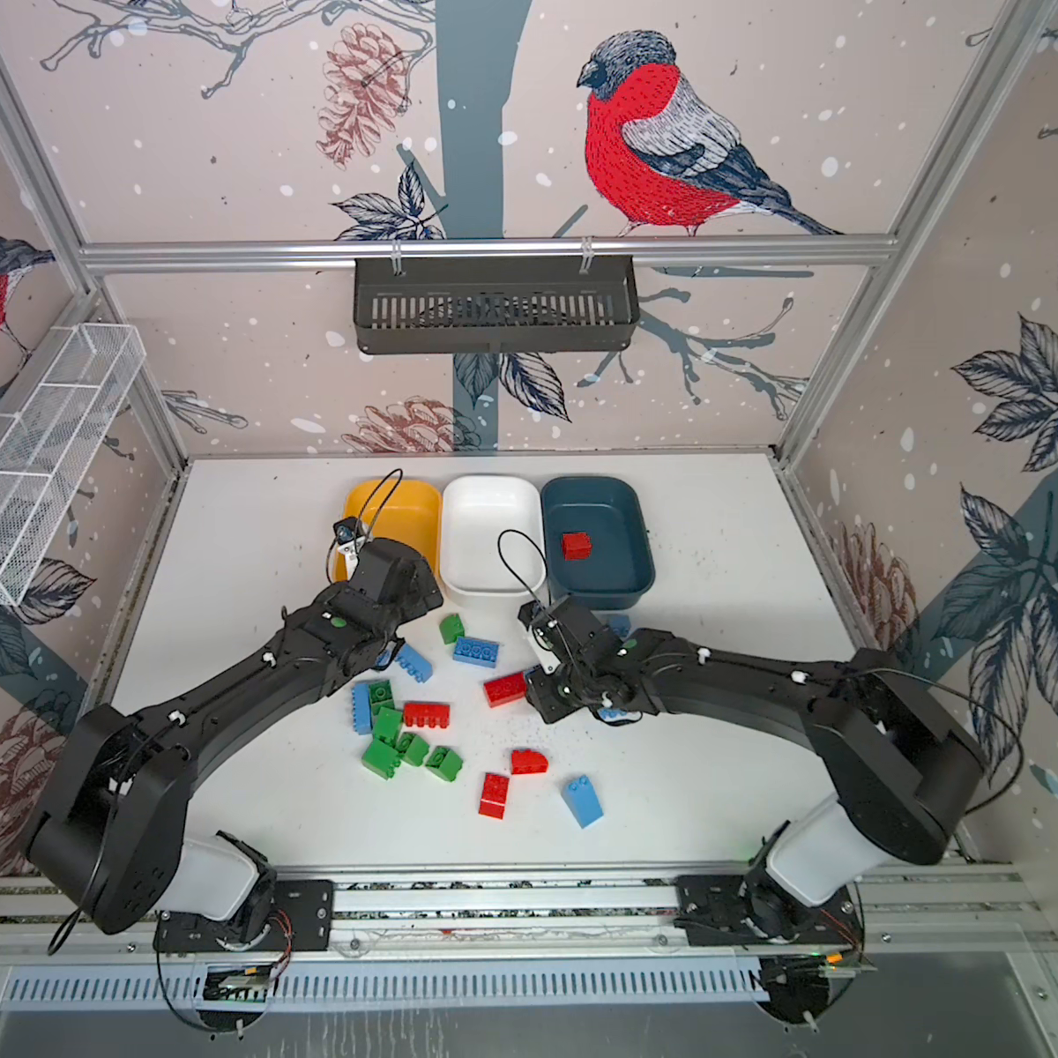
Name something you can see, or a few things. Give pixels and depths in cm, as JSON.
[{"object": "red square lego brick", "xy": [577, 545], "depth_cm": 106.3}, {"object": "small green lego brick", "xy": [451, 627], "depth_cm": 97.3}, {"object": "red lego brick", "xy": [493, 801], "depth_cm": 82.2}, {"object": "green lego brick", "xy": [383, 760], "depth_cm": 84.9}, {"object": "green lego brick", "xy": [387, 722], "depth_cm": 87.7}, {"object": "green lego brick", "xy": [413, 748], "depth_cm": 85.2}]
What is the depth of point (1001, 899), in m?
0.77
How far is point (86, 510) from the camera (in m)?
1.00
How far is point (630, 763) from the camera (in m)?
0.87
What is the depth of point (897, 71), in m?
0.79
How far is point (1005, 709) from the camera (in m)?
0.78
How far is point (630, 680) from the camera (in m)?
0.64
